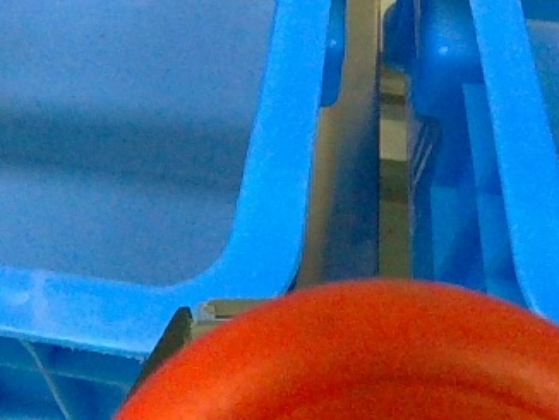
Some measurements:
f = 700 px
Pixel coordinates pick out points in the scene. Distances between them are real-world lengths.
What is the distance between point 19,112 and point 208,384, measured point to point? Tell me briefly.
The distance separating point 19,112 and point 208,384 is roughly 35.5 centimetres.

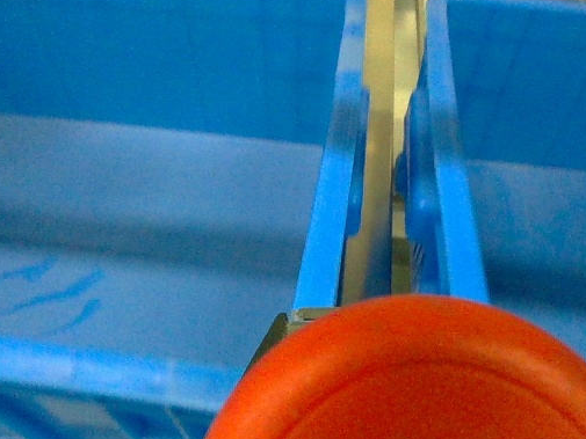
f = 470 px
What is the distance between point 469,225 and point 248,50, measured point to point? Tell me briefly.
The distance separating point 469,225 and point 248,50 is roughly 27.1 centimetres.

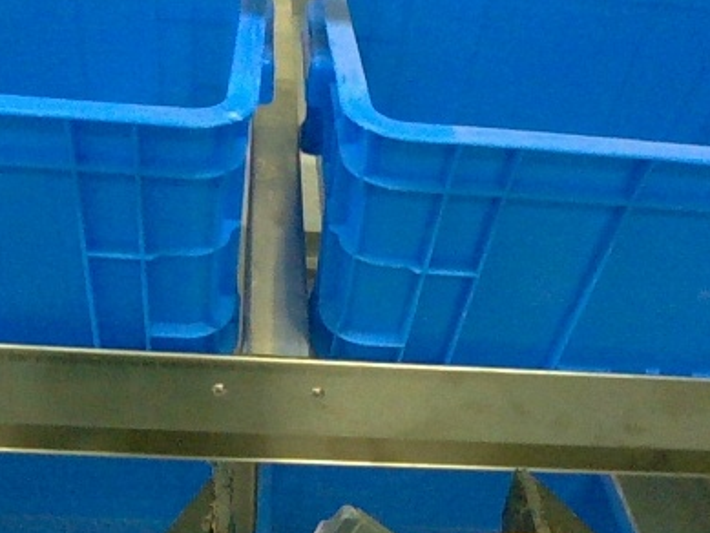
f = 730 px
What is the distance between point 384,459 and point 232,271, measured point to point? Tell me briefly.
The distance separating point 384,459 and point 232,271 is roughly 16.2 centimetres.

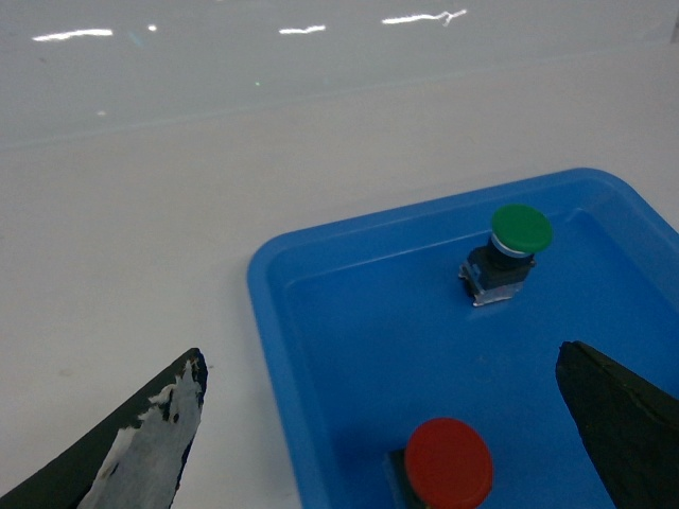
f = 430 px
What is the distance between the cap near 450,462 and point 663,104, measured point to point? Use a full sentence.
The distance separating the cap near 450,462 and point 663,104 is roughly 54.9 centimetres.

